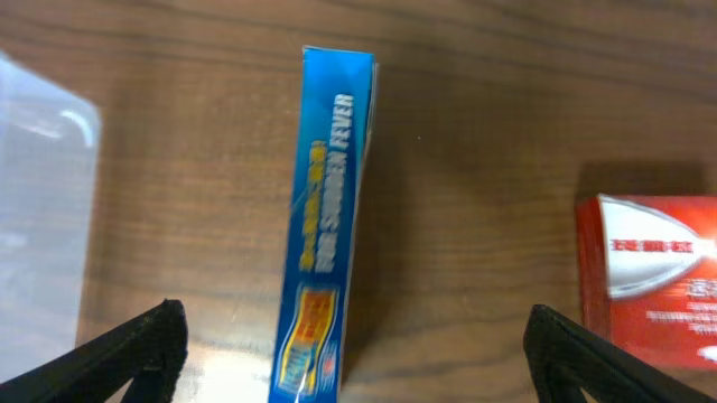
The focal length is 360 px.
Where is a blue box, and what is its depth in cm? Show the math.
Location: (340, 71)
Edges: (289, 224), (353, 231)
Size in the image = √((353 - 289)² + (231 - 224)²) = 64 px
True size ≈ 2.1 cm
Distance = focal length · true size / size in the image = 360 · 2.1 / 64 = 11.8 cm
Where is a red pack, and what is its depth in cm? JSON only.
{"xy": [645, 234], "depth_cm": 18.4}
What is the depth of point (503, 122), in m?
0.23
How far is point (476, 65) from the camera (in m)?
0.23
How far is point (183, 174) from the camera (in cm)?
23.2
